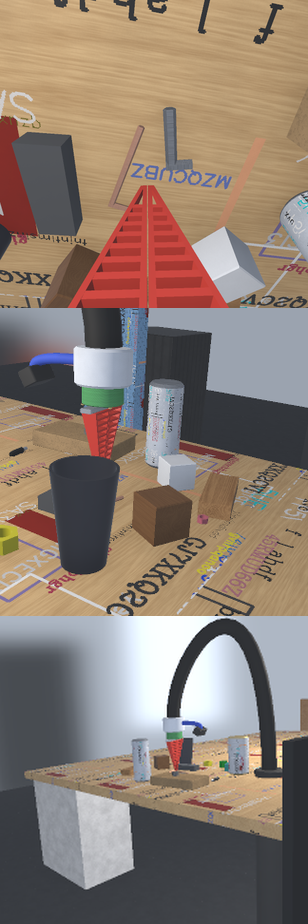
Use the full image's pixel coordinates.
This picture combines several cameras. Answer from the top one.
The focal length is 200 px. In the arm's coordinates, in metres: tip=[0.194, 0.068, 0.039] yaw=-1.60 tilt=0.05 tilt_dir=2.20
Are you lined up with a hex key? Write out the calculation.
Hex key: pixel (126, 169)
Spot straight below the gripper: (148, 179)
Gap right in the image ~ -0.017 m
Gap up in the image ~ 0.011 m
Image right, in the arm's axes = (cos(yaw), sin(yaw)) = (cos(-1.60), sin(-1.60)) = (-0.029, -1.000)
Image up, in the arm's axes = (-sin(yaw), cos(yaw)) = (1.000, -0.029)
Move = gap right * image right + gap up * image up = -0.017 * (-0.029, -1.000) + 0.011 * (1.000, -0.029) = (0.011, 0.017) m
Target = tip + move = (0.194, 0.068) + (0.011, 0.017) = (0.205, 0.085) m
Length of the move = sqrt(0.011**2 + 0.017**2) = 0.02025 m
Lined up (within 0.02 m)? 0.02025 >= 0.02, so no
